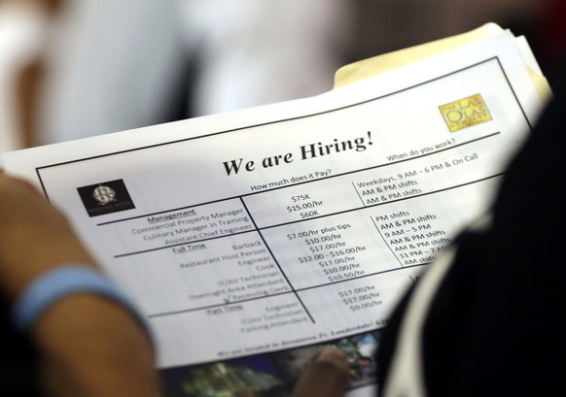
How far from the camera would you say the blue wristband near x=62, y=289 is? Answer: Roughly 24.6 in.
When you look at this picture and think about how far things are from the camera, which would you say is nearer, the point at x=523, y=214 or the point at x=2, y=216? Answer: The point at x=523, y=214 is nearer.
What's the distance to the point at x=388, y=288 from the camera position? Answer: It's roughly 31.1 in from the lens.
Compute the depth of the point at x=460, y=295 in camera coordinates. Answer: 22.4 in from the camera.
distance from the point at x=460, y=295 to the blue wristband near x=62, y=289? Answer: 8.0 in or so.
Estimate the true distance between the point at x=523, y=214 and the point at x=2, y=216. Answer: My estimate is 11.8 in.
